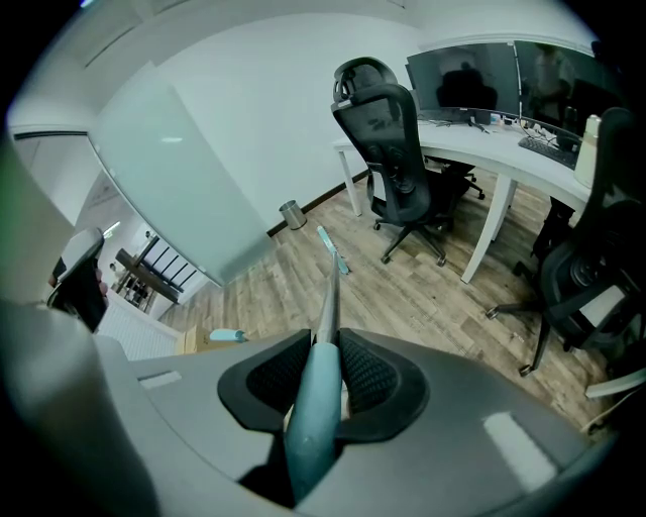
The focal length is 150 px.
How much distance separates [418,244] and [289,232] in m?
1.428

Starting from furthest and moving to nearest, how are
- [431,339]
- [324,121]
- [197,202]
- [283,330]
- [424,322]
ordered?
[324,121] > [197,202] > [283,330] > [424,322] > [431,339]

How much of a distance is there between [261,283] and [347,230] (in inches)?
39.10

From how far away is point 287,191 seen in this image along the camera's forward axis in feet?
5.830

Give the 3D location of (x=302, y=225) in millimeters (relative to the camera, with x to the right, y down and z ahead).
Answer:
(-295, -358, 1847)

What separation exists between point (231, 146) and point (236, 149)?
64 mm

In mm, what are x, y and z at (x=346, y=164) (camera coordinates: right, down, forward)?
(175, -772, 1180)

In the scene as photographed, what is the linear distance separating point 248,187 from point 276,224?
1.873 feet

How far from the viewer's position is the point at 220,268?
1.593 meters

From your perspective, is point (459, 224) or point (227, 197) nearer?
point (459, 224)

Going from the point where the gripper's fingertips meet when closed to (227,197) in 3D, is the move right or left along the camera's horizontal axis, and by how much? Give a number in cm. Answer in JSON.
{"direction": "left", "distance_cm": 102.2}

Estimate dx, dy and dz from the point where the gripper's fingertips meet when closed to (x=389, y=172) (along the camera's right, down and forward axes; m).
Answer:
(0.307, -0.447, 0.538)

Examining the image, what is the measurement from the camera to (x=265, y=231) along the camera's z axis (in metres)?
1.708

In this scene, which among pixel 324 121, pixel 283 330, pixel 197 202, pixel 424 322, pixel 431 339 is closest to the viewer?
pixel 431 339

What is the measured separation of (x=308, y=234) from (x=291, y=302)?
0.799m

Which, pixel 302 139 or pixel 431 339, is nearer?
pixel 431 339

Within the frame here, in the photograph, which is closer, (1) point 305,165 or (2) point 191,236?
(2) point 191,236

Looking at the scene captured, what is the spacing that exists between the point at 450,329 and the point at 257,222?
6.286 feet

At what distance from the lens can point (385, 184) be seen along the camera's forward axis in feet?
2.269

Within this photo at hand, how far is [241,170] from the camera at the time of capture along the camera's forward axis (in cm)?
142.1

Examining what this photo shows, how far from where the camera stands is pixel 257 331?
1.065 m

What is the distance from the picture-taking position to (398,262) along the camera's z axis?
1033mm

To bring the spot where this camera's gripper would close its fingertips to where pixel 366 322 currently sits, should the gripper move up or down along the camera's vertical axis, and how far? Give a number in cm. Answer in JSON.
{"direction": "down", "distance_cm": 35.3}

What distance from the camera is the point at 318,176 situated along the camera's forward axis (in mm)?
1864

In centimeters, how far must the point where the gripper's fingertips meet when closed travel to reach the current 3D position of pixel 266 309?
125.1

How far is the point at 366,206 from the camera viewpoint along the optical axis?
63.67 inches

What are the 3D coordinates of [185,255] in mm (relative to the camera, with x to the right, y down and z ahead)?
(-1555, 16, 1322)
